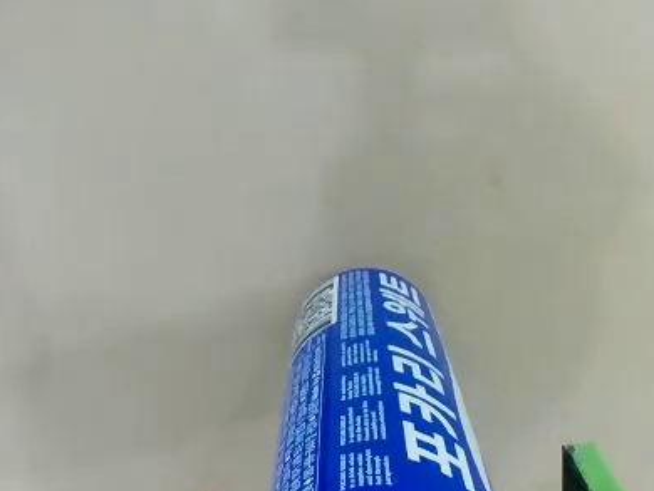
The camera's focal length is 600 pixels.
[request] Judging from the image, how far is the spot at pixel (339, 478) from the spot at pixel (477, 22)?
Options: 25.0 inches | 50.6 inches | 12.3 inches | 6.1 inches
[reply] 6.1 inches
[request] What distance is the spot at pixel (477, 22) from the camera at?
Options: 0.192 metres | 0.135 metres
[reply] 0.192 metres
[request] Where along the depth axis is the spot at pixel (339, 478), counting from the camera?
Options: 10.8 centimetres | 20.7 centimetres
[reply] 10.8 centimetres
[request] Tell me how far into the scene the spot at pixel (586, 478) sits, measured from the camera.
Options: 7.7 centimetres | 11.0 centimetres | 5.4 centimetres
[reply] 11.0 centimetres
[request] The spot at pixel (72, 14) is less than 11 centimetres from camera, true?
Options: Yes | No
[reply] No
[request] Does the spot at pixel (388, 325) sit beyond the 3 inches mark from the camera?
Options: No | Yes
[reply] Yes
